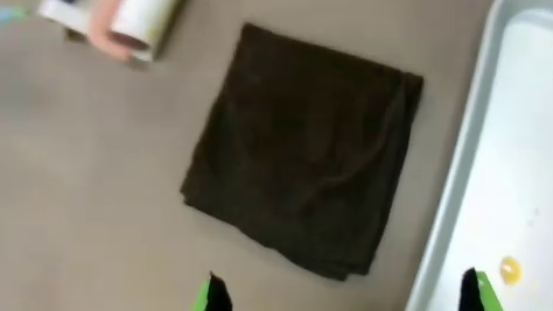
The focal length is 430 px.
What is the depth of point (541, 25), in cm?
31.5
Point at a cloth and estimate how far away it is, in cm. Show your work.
Pixel: (305, 145)
Endpoints: (269, 247), (335, 50)
Apparent span = √((335 − 269)² + (247 − 50)²) = 208 px
Real span ≈ 16.5 cm
Distance from the camera = focal length × real span ÷ apparent span = 430 × 16.5 ÷ 208 = 34.1 cm
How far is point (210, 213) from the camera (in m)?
0.330
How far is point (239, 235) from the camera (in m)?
0.331
